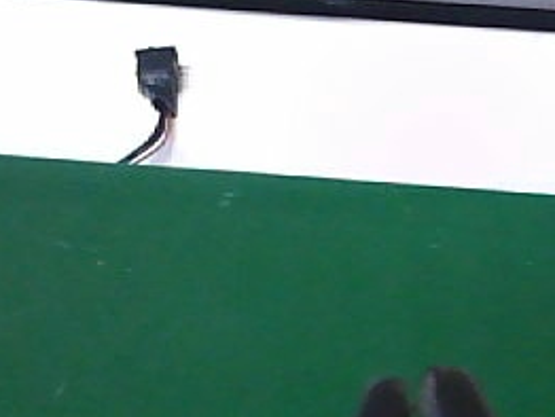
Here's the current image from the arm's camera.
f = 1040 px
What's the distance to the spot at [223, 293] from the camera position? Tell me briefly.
It's about 366 mm away.

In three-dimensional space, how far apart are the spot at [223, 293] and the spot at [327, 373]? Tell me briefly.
Roughly 49 mm in a straight line.

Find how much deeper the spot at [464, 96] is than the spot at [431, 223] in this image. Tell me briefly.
It's 141 mm farther away.

